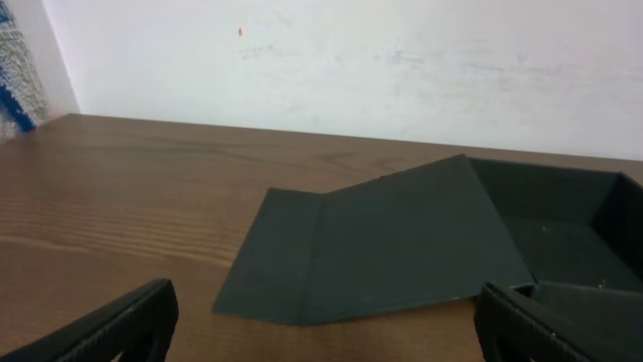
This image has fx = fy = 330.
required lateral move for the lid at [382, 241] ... Right
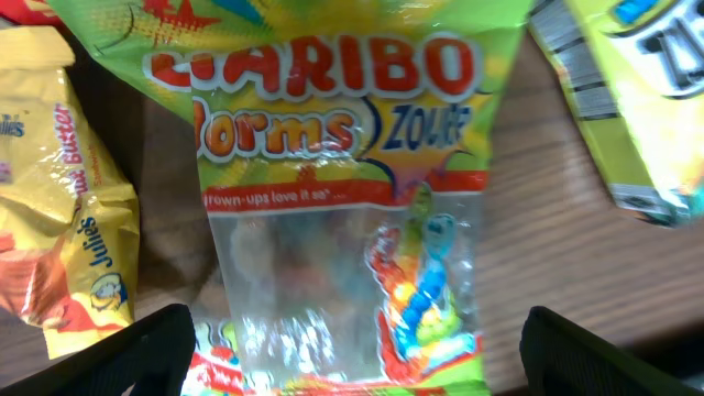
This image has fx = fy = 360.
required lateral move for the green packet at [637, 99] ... Right
